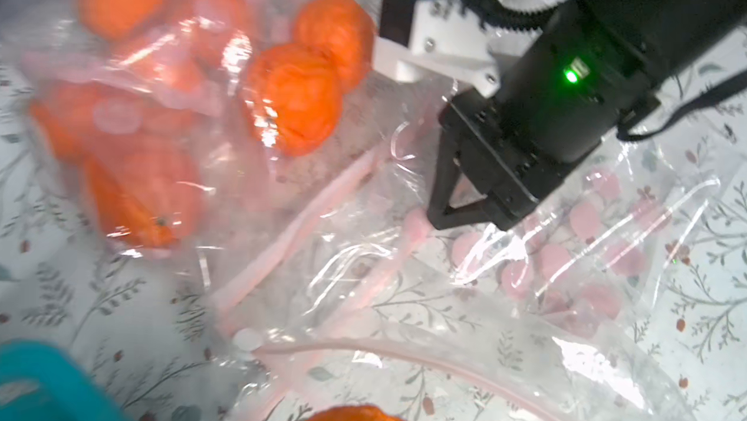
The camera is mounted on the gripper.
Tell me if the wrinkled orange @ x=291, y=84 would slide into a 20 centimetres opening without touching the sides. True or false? True.
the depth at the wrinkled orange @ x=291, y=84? About 26.9 centimetres.
